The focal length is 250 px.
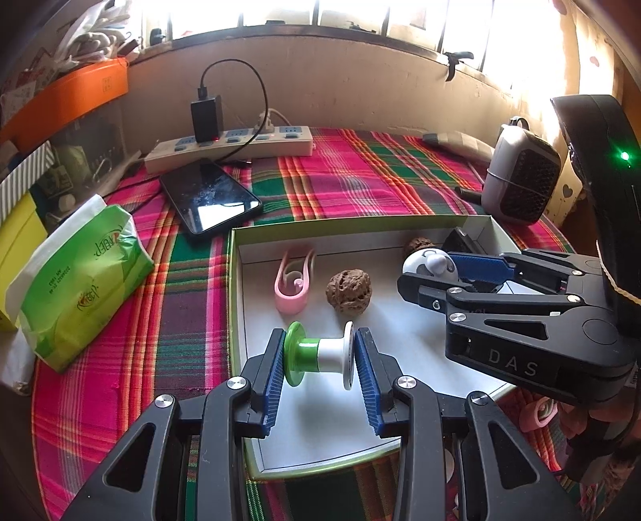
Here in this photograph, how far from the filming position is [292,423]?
11.5 cm

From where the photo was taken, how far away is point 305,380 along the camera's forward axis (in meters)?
0.131

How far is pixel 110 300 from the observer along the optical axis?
0.426 ft

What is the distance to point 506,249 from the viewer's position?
18.8 cm

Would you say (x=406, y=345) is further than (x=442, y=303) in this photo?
Yes

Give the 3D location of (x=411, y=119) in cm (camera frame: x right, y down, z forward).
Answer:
(20.5, -34.5, 45.2)

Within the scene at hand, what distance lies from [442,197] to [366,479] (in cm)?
30.7

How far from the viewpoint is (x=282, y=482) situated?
9.2 cm

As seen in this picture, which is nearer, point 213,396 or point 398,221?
point 213,396

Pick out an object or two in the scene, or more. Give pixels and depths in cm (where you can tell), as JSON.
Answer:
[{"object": "power strip", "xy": [228, 146], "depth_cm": 28.8}, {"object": "phone", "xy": [210, 198], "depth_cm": 22.3}, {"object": "green tissue pack", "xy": [80, 277]}, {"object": "shallow white box", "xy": [240, 281]}, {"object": "pink clip", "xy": [291, 283], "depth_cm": 15.9}, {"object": "panda", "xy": [431, 265], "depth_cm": 15.0}]

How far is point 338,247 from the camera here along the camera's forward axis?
18.9cm

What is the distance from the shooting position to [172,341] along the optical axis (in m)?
0.138

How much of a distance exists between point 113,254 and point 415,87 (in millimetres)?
584

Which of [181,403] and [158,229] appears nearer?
[181,403]

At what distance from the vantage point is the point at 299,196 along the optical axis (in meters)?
0.247

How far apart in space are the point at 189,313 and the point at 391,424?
14.4cm

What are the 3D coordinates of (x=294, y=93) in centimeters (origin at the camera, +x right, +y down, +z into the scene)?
(-4.9, -34.4, 38.1)

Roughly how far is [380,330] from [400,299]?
3.0 centimetres
